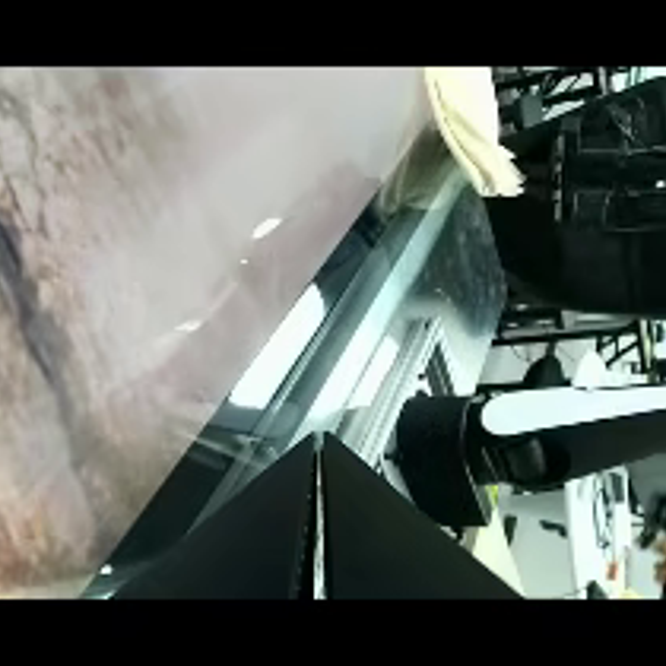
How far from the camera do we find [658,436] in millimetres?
690

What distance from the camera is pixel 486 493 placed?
77.9cm

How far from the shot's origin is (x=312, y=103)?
2.339ft

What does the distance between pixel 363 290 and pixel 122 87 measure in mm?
366

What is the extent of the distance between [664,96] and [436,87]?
0.713 m

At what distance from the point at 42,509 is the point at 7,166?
0.185 meters

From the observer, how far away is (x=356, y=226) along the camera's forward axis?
788 millimetres

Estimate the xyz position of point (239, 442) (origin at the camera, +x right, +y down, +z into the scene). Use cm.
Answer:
(-7.2, 8.4, 58.2)

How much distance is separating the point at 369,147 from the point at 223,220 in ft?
0.990

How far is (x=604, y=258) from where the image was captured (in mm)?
1601

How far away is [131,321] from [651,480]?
1.341m

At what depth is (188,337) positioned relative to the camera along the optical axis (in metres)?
0.531

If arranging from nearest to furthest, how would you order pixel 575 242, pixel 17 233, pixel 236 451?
pixel 17 233
pixel 236 451
pixel 575 242

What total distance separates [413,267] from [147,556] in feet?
1.687

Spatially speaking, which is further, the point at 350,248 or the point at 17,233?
the point at 350,248

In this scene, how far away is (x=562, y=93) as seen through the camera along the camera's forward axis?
92.88 inches

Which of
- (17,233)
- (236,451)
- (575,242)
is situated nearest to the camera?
(17,233)

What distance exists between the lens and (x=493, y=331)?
1.167 meters

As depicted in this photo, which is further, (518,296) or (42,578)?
(518,296)

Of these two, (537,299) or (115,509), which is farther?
(537,299)

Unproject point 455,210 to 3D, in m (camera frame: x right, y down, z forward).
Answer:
(0.166, -0.167, 1.046)

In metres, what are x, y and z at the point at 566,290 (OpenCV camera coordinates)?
(0.509, -0.094, 1.678)

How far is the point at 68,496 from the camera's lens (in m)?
0.427
